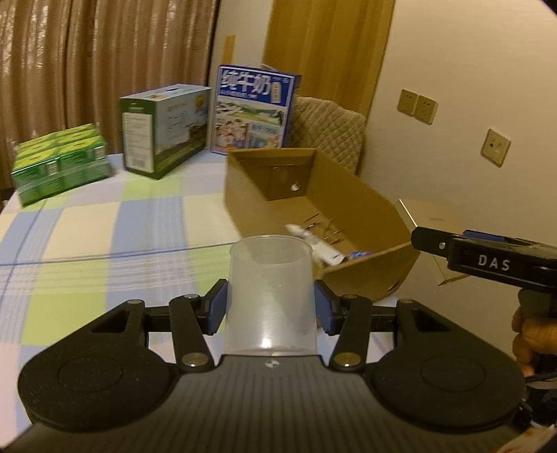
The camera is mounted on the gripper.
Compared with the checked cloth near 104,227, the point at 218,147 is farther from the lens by 33 cm.
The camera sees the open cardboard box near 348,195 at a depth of 51 cm.
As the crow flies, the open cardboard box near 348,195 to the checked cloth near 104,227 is 49 cm.
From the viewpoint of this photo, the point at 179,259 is 41 cm away.
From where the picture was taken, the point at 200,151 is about 78 cm away.
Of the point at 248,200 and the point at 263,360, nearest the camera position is the point at 263,360.
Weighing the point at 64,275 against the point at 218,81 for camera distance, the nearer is the point at 64,275.
